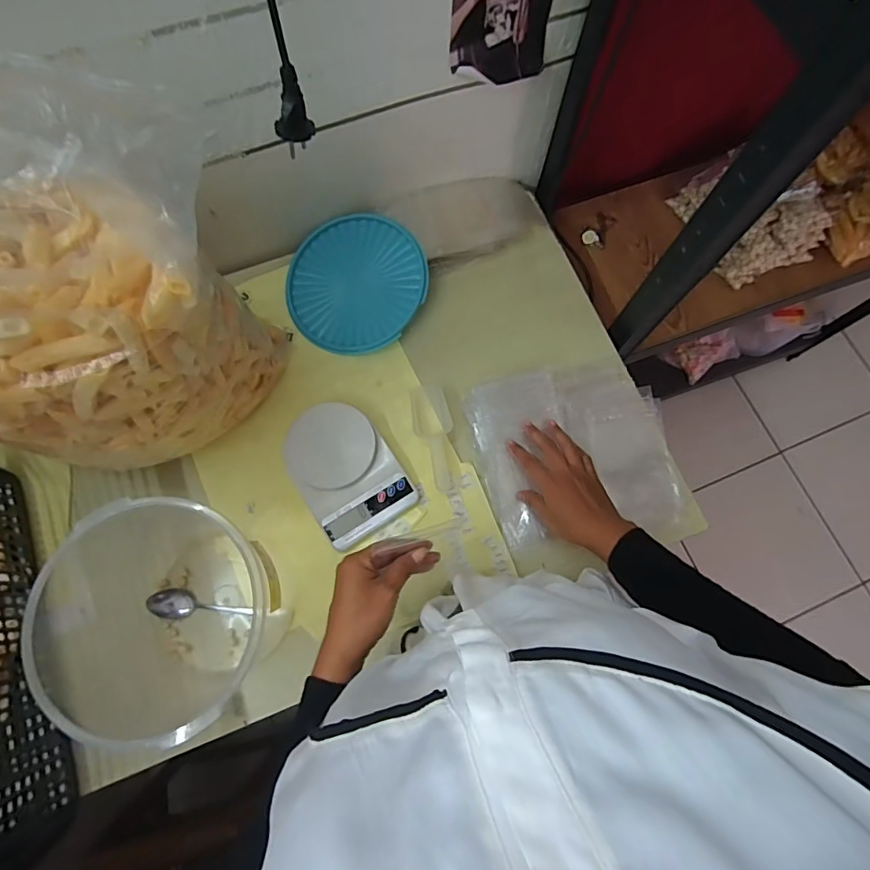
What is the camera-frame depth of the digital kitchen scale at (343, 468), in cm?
62.8
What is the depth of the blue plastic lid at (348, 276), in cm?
69.9
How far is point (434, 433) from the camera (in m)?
0.638
